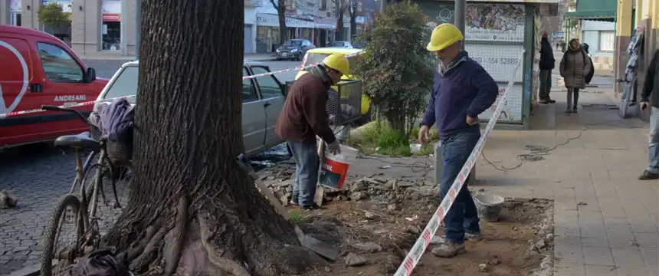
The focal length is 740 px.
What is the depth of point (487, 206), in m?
6.875
